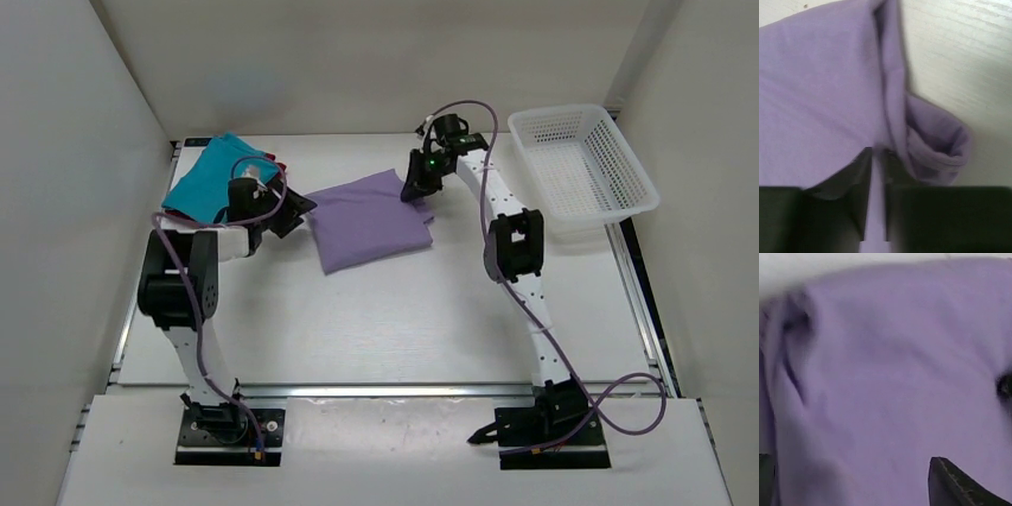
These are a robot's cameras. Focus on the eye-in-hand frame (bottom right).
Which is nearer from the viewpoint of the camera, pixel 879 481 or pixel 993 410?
pixel 879 481

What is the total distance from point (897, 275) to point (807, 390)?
0.08 meters

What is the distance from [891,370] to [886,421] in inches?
1.13

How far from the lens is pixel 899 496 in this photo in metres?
0.26

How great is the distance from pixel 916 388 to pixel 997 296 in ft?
0.36

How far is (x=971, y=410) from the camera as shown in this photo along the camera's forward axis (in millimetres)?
326

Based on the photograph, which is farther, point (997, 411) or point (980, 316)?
point (997, 411)

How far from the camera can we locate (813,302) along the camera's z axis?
0.567 ft

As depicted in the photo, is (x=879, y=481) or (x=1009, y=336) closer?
(x=879, y=481)

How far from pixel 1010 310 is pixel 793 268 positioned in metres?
0.21

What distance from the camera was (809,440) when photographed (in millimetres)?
183

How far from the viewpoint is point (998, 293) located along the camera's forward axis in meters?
0.32

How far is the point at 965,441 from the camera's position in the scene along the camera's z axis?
0.32 metres

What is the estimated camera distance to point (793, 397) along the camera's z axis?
17.2cm

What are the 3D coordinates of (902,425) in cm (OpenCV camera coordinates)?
(1.0, 2.8, 25.4)

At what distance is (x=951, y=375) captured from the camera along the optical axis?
0.29 m

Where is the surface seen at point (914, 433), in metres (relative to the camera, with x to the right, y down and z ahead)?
(0.018, 0.035, 0.265)

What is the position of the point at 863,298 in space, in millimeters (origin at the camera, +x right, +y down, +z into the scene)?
(-10, -38, 203)

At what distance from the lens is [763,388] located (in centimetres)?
17.6

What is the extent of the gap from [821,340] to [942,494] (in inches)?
3.67

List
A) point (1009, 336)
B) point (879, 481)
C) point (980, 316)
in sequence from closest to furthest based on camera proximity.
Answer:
point (879, 481) → point (980, 316) → point (1009, 336)

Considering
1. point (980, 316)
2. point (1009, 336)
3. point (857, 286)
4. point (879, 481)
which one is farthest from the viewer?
point (1009, 336)

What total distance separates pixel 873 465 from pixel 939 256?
14.2 cm
